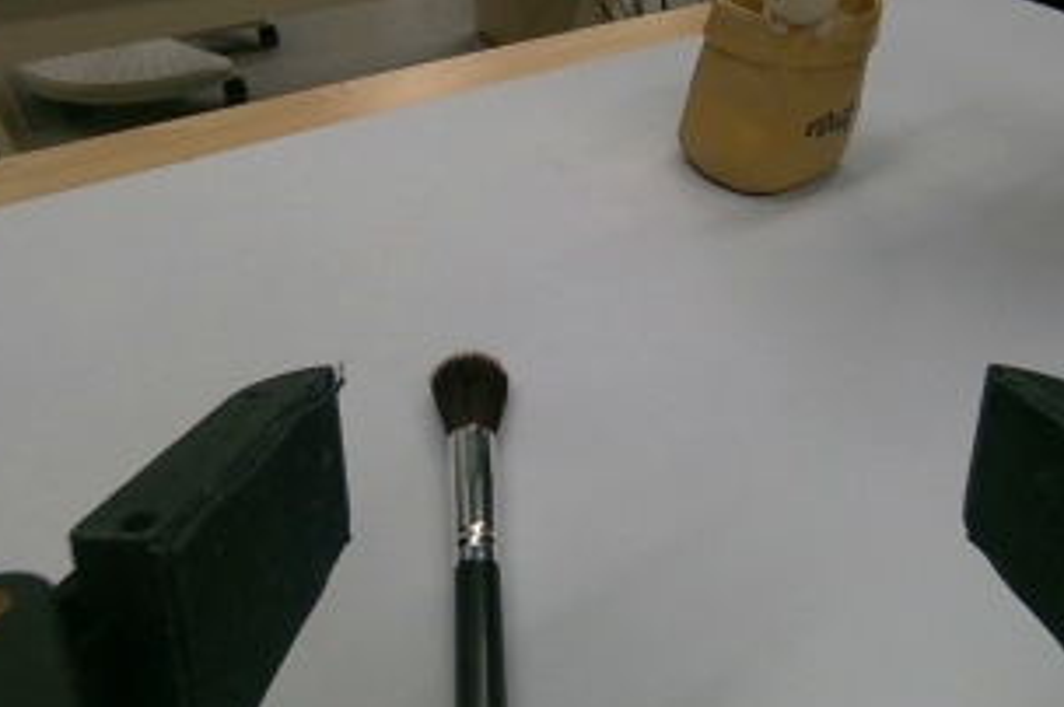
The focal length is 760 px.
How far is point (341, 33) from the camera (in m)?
2.100
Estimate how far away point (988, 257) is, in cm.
32.4
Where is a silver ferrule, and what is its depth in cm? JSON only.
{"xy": [470, 439], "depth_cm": 22.8}
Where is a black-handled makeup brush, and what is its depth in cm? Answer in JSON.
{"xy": [470, 386], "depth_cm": 24.2}
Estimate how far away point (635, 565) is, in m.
0.210
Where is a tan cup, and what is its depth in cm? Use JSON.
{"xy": [775, 82], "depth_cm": 32.0}
